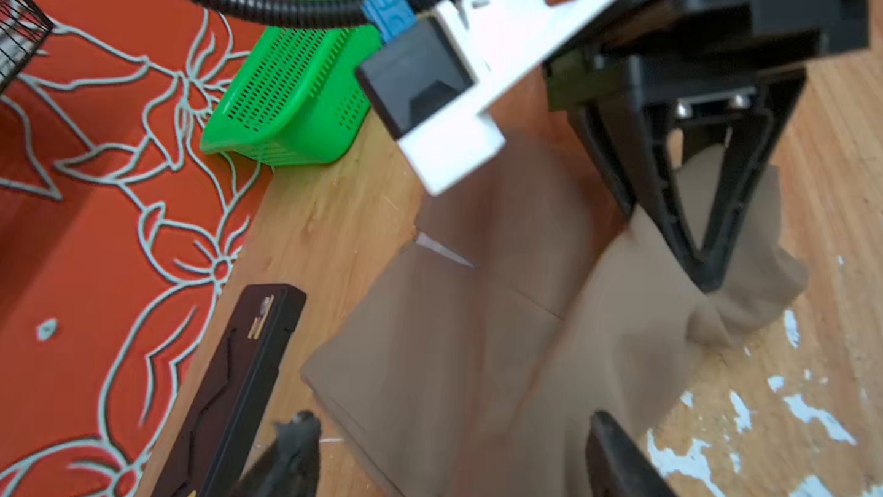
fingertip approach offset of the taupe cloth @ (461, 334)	14.4 cm.
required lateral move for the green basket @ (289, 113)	Left.
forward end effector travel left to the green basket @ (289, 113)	34.1 cm.
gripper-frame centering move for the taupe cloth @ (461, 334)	Right 0.5 cm, down 11.2 cm.
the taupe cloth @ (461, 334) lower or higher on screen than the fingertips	Higher.
